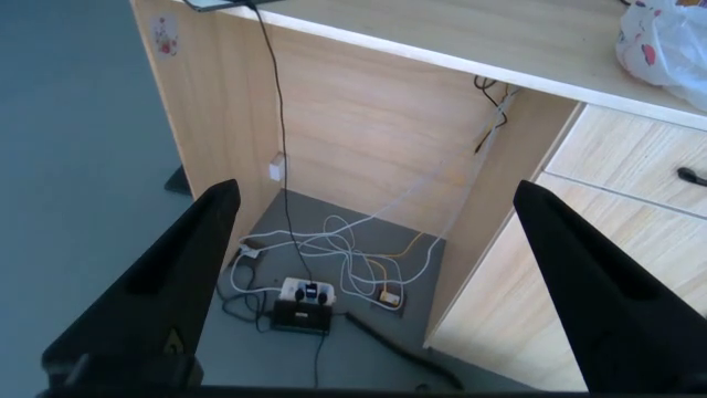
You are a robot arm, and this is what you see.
Checking: how far is pixel column 535, row 25 from my camera right now?
Answer:
0.641m.
What's the range from the camera to pixel column 156, row 147?
Answer:
Pixel column 156, row 147 sits about 1.684m away.
Pixel column 268, row 229 is how far from pixel column 384, row 60?
Answer:
Just about 0.769m.
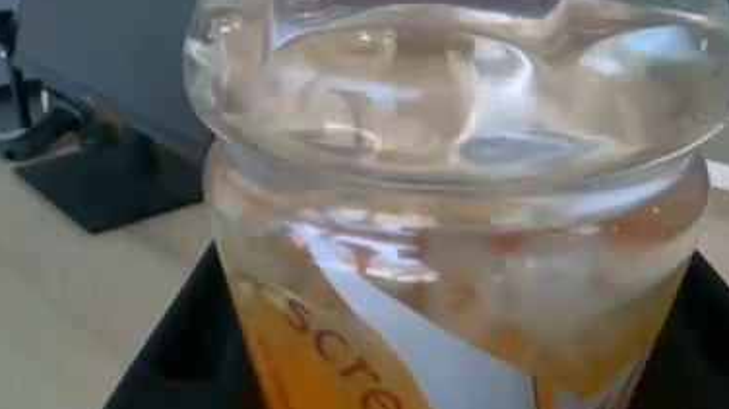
Checking: how far is pixel column 144, row 47 from my camera right now?
Answer:
0.636m.
What's the range from the camera to pixel column 94, row 94?
Answer:
Pixel column 94, row 94 sits about 0.719m away.
Pixel column 95, row 130 is how far from pixel column 66, row 338?
Answer:
Just about 0.458m.
